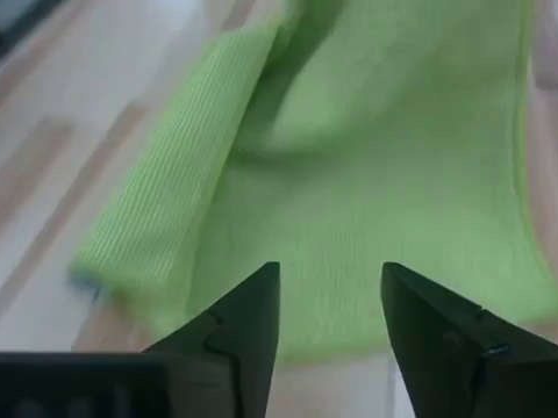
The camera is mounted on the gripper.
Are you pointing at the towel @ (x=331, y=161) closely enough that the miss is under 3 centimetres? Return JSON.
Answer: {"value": true}
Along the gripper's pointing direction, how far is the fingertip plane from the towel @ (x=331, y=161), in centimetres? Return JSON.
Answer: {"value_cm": 11.2}
